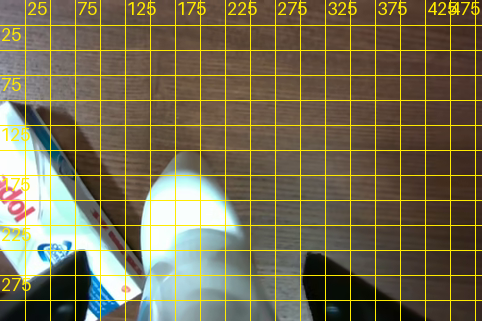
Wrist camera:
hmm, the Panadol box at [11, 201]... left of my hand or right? Left
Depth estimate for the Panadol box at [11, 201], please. 14.2 cm
